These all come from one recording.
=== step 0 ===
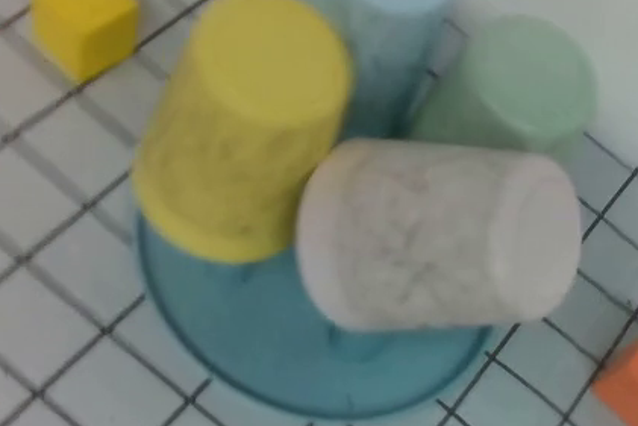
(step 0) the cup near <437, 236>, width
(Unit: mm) Around 68 mm across.
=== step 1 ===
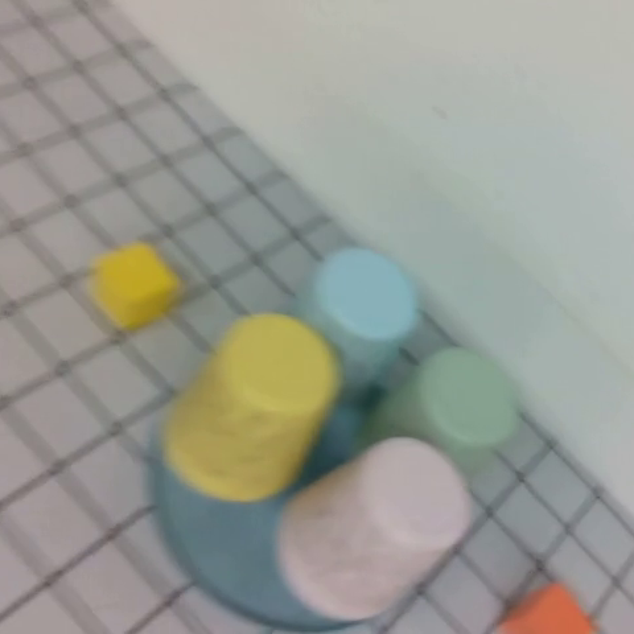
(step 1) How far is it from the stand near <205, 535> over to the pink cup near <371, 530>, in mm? That's roughly 149 mm.
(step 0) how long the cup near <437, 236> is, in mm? That's around 108 mm.
